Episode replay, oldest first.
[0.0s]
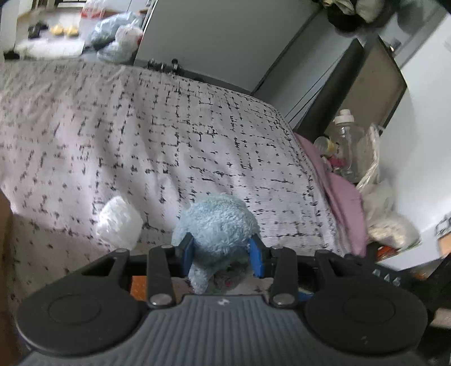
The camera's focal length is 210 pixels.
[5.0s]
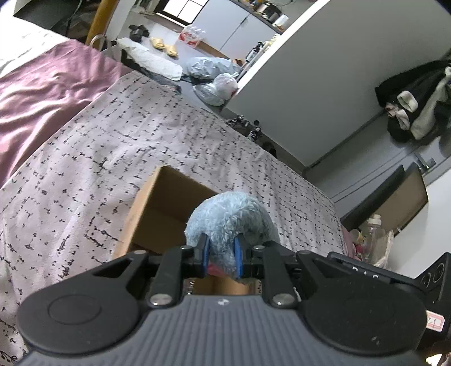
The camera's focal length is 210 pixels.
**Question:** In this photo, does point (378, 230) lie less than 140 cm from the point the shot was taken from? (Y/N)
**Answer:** Y

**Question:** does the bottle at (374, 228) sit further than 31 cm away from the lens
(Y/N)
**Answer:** Y

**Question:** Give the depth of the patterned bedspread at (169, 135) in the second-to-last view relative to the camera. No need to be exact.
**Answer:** 29 cm

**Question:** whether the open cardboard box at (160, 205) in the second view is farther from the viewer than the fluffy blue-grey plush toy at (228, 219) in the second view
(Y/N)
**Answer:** Y

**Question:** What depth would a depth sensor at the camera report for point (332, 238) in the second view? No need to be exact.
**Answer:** 56 cm

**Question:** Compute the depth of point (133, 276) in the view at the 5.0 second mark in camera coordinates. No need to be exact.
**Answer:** 7 cm

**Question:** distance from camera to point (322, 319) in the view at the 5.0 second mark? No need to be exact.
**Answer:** 5 cm

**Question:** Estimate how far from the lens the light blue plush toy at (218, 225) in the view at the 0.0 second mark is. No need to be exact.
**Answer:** 14 cm

